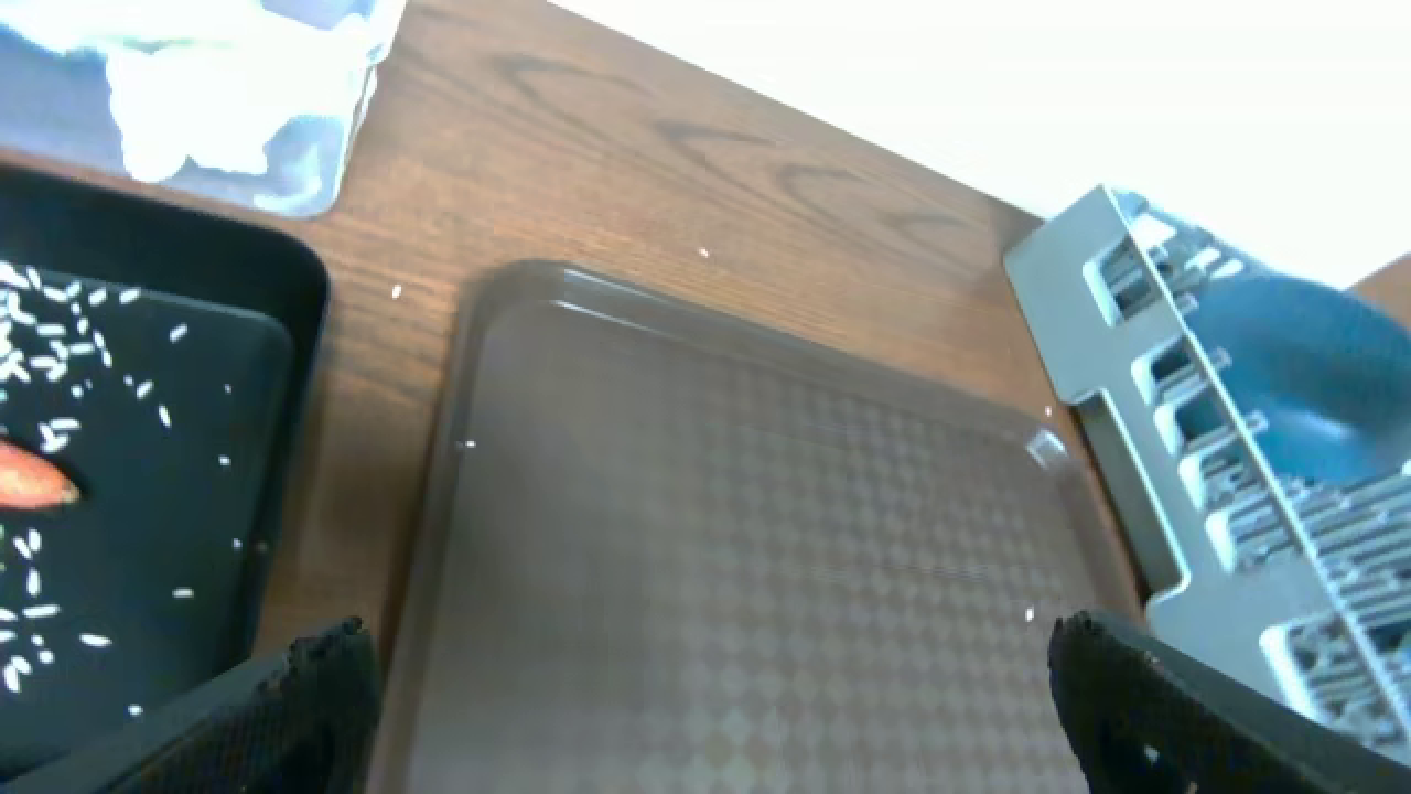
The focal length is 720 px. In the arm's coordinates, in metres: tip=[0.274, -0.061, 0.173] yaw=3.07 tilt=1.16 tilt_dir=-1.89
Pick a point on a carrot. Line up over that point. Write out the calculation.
Carrot: pixel (36, 488)
Where the gripper would land: below the picture
Offset right in the picture ≈ -0.127 m
Offset up in the picture ≈ 0.071 m
Picture right, in the arm's axes = (cos(yaw), sin(yaw)) = (cos(3.07), sin(3.07)) = (-0.997, 0.072)
Picture up, in the arm's axes = (-sin(yaw), cos(yaw)) = (-0.072, -0.997)
Move = offset right * picture right + offset up * picture up = -0.127 * (-0.997, 0.072) + 0.071 * (-0.072, -0.997) = (0.122, -0.080) m
Goal = tip + move = (0.274, -0.061) + (0.122, -0.080) = (0.396, -0.141) m
Distance to move = sqrt(0.122^2 + (-0.080)^2) = 0.146 m
Lined up before the move (within 0.02 m)? 0.146 >= 0.02, so no
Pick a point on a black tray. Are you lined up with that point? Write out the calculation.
Black tray: pixel (168, 528)
Where the gripper would land: below the picture
Offset right in the picture ≈ -0.095 m
Offset up in the picture ≈ 0.071 m
Picture right, in the arm's axes = (cos(yaw), sin(yaw)) = (cos(3.07), sin(3.07)) = (-0.997, 0.072)
Picture up, in the arm's axes = (-sin(yaw), cos(yaw)) = (-0.072, -0.997)
Move = offset right * picture right + offset up * picture up = -0.095 * (-0.997, 0.072) + 0.071 * (-0.072, -0.997) = (0.090, -0.078) m
Goal = tip + move = (0.274, -0.061) + (0.090, -0.078) = (0.364, -0.139) m
Distance to move = sqrt(0.090^2 + (-0.078)^2) = 0.119 m
Lined up (within 0.02 m)? 0.119 >= 0.02, so no
